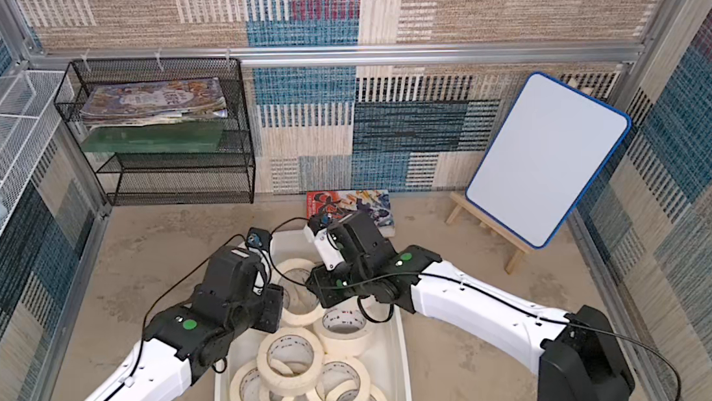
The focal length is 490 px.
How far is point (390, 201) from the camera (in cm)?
121.1
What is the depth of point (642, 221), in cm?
102.2
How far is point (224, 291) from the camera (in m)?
0.60
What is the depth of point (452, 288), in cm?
59.8
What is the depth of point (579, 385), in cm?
48.6
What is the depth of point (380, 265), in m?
0.69
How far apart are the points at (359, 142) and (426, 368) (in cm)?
53.7
